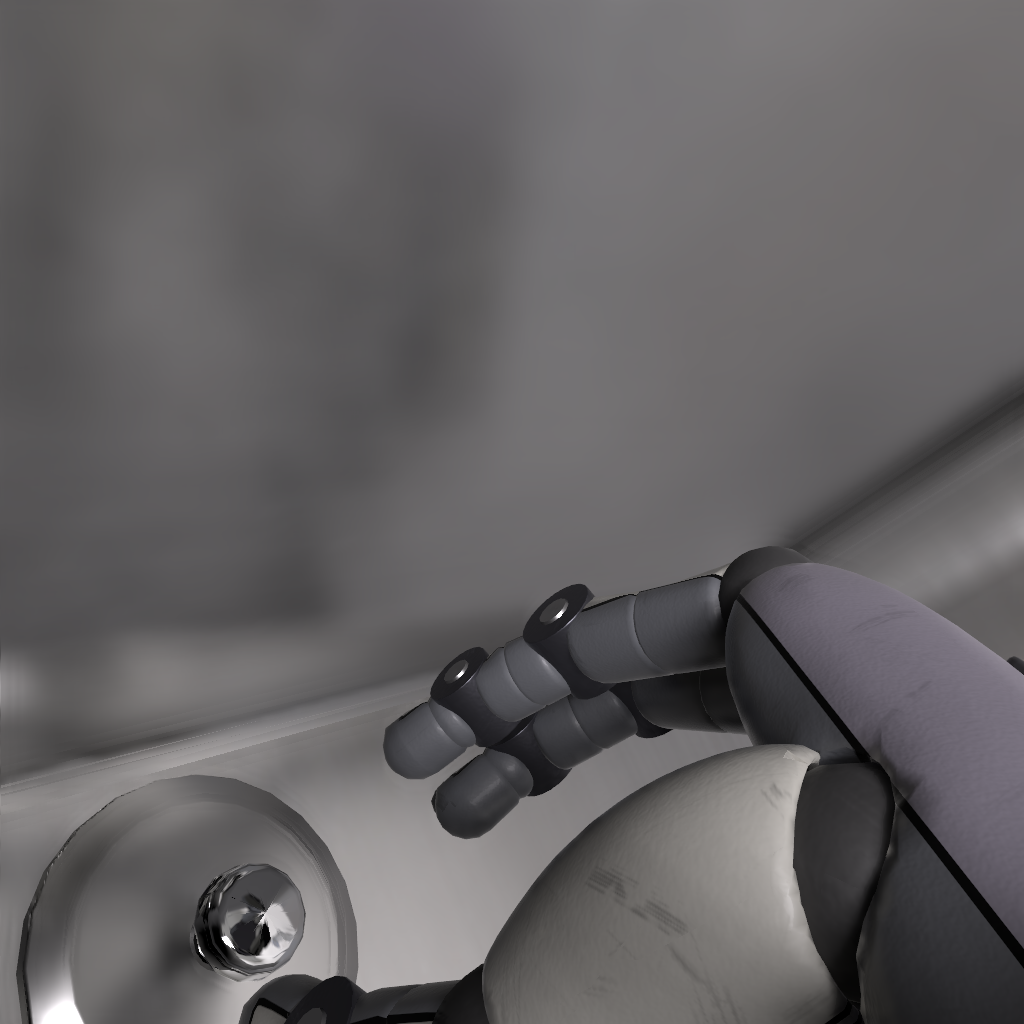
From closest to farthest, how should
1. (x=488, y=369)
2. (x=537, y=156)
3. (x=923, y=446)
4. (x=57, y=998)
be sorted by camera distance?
(x=537, y=156) → (x=488, y=369) → (x=57, y=998) → (x=923, y=446)

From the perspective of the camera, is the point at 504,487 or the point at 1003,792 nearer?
the point at 1003,792

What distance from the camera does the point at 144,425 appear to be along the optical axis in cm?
10.3

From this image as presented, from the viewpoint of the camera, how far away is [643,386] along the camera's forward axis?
15.8 cm

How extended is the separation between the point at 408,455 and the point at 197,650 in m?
0.060

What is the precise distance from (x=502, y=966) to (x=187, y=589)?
0.267 feet

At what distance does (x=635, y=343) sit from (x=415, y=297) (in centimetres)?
4.7

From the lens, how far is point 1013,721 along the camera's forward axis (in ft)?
0.247

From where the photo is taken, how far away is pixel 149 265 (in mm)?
83

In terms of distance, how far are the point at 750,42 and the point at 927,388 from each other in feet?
0.571

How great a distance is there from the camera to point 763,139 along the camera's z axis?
11.1cm

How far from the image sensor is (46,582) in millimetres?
123

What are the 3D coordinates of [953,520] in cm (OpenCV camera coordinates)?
(16.5, 0.3, 35.6)

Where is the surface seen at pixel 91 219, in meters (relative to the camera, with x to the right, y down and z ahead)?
(-0.034, -0.023, 0.076)

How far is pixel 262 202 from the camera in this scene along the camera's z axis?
0.272 ft

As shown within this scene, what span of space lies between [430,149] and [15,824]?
15.5cm

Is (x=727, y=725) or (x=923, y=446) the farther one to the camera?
(x=923, y=446)

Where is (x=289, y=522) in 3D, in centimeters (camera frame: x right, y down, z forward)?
(-3.3, 0.2, 14.1)

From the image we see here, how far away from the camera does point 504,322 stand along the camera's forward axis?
12.0 cm

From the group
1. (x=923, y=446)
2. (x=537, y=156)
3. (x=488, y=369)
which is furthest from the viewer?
(x=923, y=446)

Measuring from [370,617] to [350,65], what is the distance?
0.448 ft

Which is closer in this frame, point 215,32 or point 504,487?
point 215,32

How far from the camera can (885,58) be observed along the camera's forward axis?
10.8 centimetres
